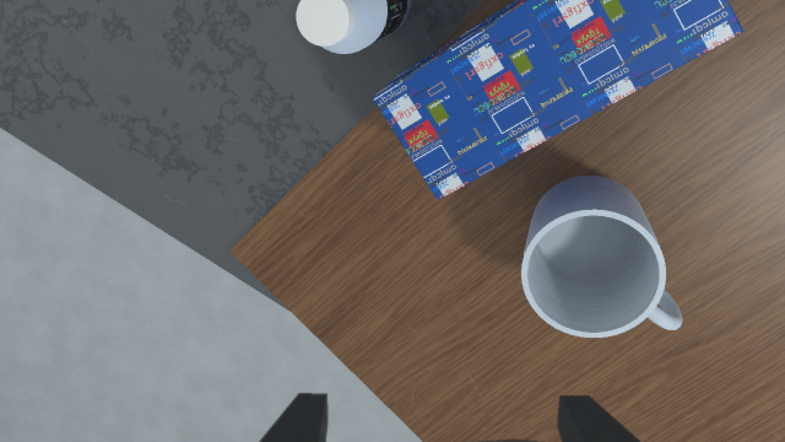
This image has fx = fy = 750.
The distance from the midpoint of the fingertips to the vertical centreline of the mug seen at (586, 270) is 13.3 cm.
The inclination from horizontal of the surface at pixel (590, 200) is 88 deg.
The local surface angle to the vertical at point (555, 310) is 2 deg.
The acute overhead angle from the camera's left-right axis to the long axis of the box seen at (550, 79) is 33 deg.
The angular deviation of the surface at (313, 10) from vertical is 90 deg.
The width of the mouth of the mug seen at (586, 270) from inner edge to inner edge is 8.1 cm.
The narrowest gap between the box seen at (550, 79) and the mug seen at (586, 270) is 4.9 cm.
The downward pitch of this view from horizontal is 67 deg.
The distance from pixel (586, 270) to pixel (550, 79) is 18.8 cm.
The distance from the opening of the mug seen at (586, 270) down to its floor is 8.2 cm.
